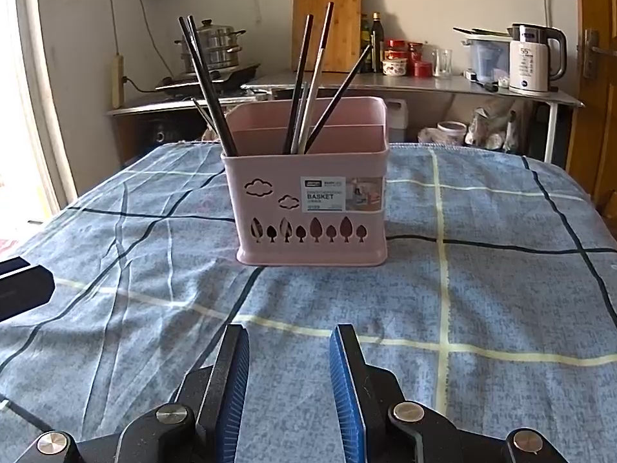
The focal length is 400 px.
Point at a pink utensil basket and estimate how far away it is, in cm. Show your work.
Location: (315, 208)
Edges: (228, 181), (384, 181)
Size in pixels = 384 - 228 = 156 px
True size ~ 13.8 cm
Distance from the camera = focal length * true size / size in pixels = 400 * 13.8 / 156 = 35.4 cm
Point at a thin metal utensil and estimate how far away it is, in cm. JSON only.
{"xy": [297, 91], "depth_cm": 30.3}
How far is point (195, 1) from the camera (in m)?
1.675
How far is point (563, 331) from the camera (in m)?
0.251
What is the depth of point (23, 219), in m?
2.202
